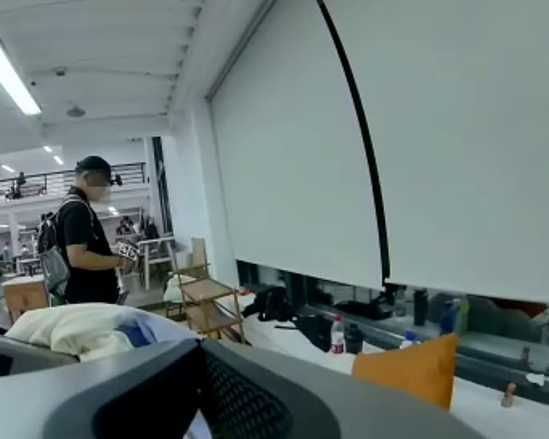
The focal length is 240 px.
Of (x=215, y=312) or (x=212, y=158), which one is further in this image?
(x=212, y=158)

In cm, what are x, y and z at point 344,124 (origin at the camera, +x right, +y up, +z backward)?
(35.1, 45.5, -118.3)

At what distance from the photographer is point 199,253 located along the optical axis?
3022 mm

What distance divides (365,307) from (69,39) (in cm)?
319.5

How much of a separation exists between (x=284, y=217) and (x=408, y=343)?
3.473 feet

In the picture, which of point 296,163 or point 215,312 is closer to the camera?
point 296,163

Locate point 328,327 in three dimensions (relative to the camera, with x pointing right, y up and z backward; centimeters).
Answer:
(34.8, -64.6, -144.9)

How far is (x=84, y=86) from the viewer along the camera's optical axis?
198.3 centimetres

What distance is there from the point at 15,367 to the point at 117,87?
10.507ft

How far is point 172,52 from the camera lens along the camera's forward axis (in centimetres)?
206.3

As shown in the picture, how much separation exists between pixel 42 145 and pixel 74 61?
1768 mm

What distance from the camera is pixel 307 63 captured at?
50.89 inches

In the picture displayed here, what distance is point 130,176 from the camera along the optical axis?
4.661 m

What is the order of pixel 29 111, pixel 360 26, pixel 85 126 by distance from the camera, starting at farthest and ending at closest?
pixel 85 126 > pixel 29 111 > pixel 360 26

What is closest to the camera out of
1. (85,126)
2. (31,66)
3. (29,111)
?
(31,66)

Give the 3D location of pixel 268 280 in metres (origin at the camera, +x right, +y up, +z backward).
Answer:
(-0.049, -0.680, -2.705)

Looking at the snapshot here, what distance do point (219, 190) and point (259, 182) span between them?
809mm

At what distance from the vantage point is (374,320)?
1.503 metres

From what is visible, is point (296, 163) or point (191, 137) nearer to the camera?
point (296, 163)

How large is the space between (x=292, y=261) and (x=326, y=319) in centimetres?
45.4

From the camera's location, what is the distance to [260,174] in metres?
1.906

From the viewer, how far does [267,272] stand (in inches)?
106.25

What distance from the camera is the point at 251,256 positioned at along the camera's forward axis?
7.347 feet
